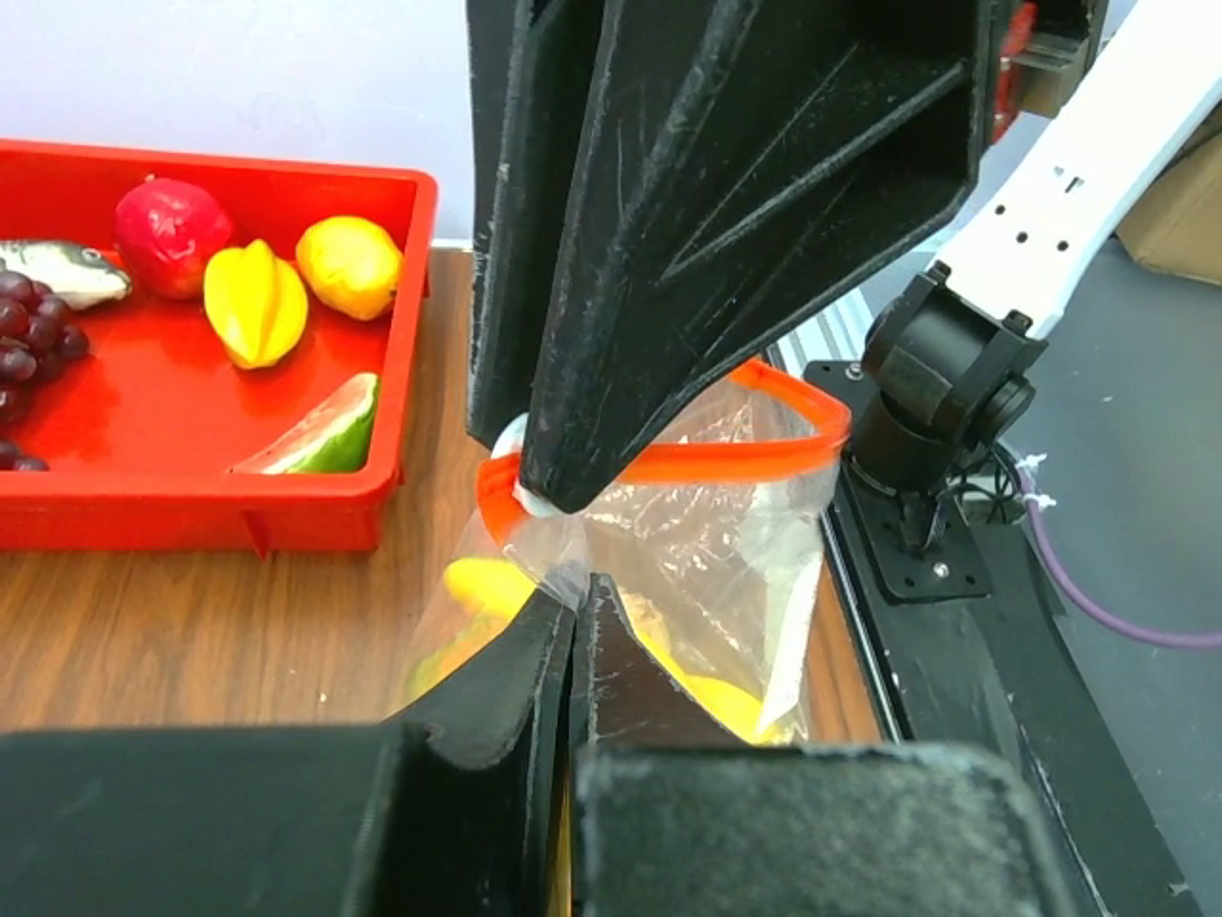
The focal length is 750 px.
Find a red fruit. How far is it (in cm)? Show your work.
Position in the image: (168, 220)
Endpoints: (140, 282), (196, 184)
Span in pixels = √((196 - 140)² + (282 - 184)²) = 113 px
True span ≈ 7.3 cm
Distance from the camera = focal length · true span / span in pixels = 750 · 7.3 / 113 = 48.5 cm
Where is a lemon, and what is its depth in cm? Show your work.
Position in the image: (352, 264)
Endpoints: (333, 308), (362, 219)
Span in pixels = √((362 - 333)² + (308 - 219)²) = 94 px
True span ≈ 6.5 cm
Distance from the camera = focal length · true span / span in pixels = 750 · 6.5 / 94 = 51.9 cm
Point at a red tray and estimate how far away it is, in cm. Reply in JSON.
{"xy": [191, 501], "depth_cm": 33.9}
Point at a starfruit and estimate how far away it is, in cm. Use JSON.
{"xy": [254, 306], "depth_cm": 45.8}
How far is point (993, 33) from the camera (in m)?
0.092
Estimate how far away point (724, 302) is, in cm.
11.1
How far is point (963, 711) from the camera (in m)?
0.396
